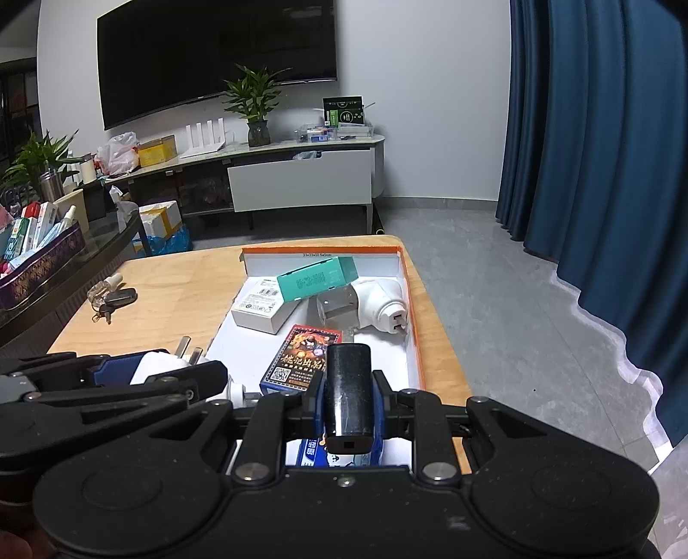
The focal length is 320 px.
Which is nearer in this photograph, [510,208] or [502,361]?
[502,361]

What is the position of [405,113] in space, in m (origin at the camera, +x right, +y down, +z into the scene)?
(0.307, -0.961, 1.424)

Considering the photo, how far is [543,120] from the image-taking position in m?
1.064

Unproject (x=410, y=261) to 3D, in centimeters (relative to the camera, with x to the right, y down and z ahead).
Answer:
(10.1, -6.3, 49.5)

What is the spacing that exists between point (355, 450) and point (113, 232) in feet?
2.329

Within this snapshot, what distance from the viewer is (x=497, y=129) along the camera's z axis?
1422 millimetres

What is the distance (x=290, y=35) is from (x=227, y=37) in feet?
1.044

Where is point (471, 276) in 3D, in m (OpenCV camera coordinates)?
(0.483, -0.097, 1.173)

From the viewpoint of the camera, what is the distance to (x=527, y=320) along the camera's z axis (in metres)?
0.942

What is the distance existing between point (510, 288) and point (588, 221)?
42.1 centimetres

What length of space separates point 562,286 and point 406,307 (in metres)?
1.112

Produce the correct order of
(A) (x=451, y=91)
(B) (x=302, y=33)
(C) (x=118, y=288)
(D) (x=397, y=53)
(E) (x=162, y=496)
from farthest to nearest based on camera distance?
1. (A) (x=451, y=91)
2. (D) (x=397, y=53)
3. (B) (x=302, y=33)
4. (C) (x=118, y=288)
5. (E) (x=162, y=496)

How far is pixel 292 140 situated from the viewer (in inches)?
53.29

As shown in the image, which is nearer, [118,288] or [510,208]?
[118,288]

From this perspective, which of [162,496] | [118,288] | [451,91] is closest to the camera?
[162,496]

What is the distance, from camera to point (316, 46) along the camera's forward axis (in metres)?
1.170

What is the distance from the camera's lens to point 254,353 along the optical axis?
33.7 centimetres

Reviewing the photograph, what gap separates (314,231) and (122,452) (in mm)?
1521

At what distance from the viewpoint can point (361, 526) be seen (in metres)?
0.043

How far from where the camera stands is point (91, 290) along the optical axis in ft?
1.391

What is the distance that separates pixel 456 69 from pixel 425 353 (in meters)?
1.603

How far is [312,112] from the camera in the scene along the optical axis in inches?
56.28
